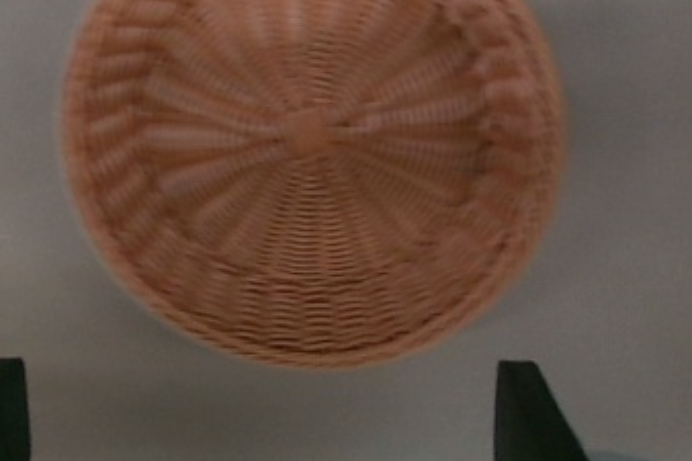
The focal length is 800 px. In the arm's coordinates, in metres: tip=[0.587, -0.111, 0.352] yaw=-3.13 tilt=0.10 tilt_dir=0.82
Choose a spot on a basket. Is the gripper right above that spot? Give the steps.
Basket: at (312, 130)
Going straight down, the gripper lands at: (340, 73)
Offset right in the image: about -0.018 m
Offset up in the image: about -0.037 m
Image right, in the arm's axes = (cos(yaw), sin(yaw)) = (cos(-3.13), sin(-3.13)) = (-1.000, -0.012)
Image up, in the arm's axes = (-sin(yaw), cos(yaw)) = (0.012, -1.000)
Move = offset right * image right + offset up * image up = -0.018 * (-1.000, -0.012) + (-0.037) * (0.012, -1.000) = (0.018, 0.037) m
Target = tip + move = (0.587, -0.111) + (0.018, 0.037) = (0.605, -0.074) m
Distance to move = sqrt(0.018^2 + 0.037^2) = 0.041 m
Lined up (within 0.02 m)? 0.041 >= 0.02, so no
